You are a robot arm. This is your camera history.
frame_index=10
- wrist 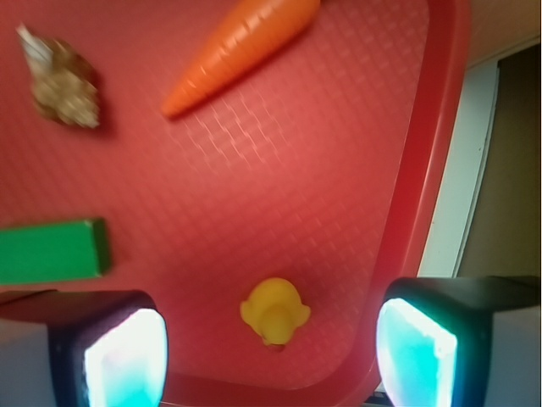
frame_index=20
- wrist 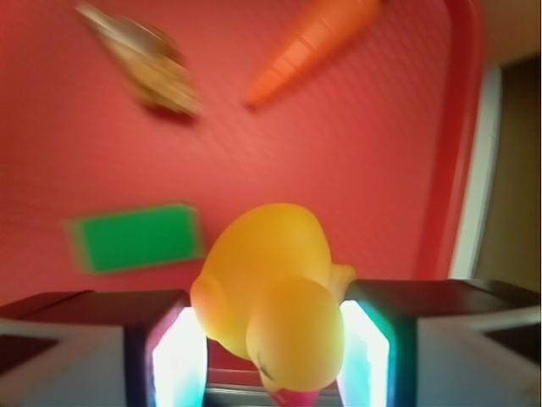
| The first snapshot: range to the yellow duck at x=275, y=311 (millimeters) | 140 |
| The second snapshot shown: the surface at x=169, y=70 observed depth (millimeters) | 134 |
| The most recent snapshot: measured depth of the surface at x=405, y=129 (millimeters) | 179 |
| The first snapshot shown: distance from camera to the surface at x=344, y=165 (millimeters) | 155 |
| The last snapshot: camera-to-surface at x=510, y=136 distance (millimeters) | 191 |
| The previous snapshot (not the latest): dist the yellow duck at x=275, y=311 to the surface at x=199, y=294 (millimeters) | 44 |
